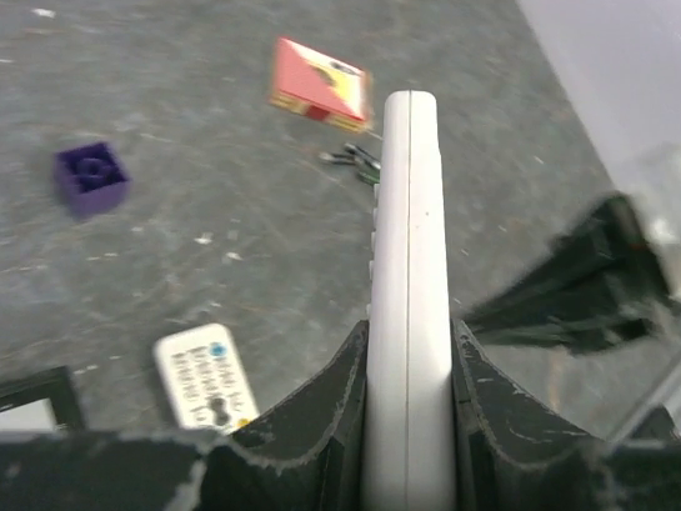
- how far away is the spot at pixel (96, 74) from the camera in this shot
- 0.438 meters
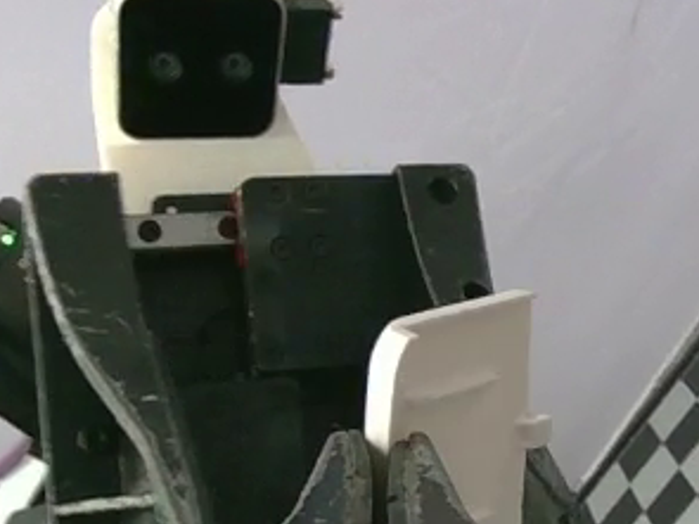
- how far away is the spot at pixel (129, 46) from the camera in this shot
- 0.263 meters
